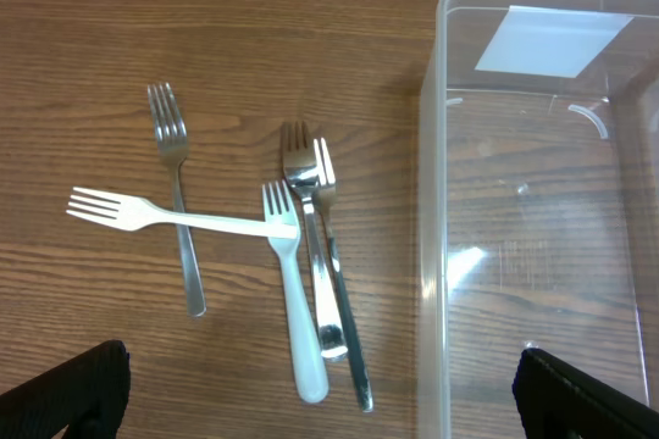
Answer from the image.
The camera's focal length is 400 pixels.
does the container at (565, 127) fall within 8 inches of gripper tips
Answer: No
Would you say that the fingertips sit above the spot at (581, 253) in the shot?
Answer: No.
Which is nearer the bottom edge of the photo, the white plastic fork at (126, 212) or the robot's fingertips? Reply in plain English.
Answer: The robot's fingertips are nearer the bottom of the photo than the white plastic fork at (126, 212).
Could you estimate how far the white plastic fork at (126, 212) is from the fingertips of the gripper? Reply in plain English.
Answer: Close to 10.3 inches.
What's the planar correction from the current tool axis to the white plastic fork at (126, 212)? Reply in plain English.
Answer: You'd move 6.0 inches to the left and 2.2 inches down.
